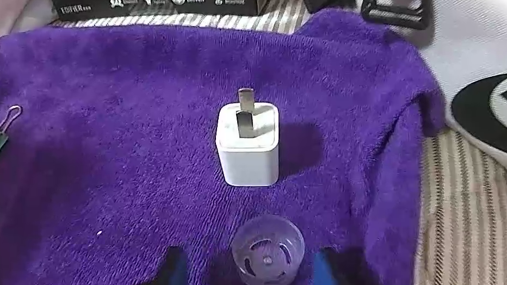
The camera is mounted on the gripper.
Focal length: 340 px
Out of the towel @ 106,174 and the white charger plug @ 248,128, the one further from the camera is the towel.
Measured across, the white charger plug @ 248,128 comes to 26 millimeters.
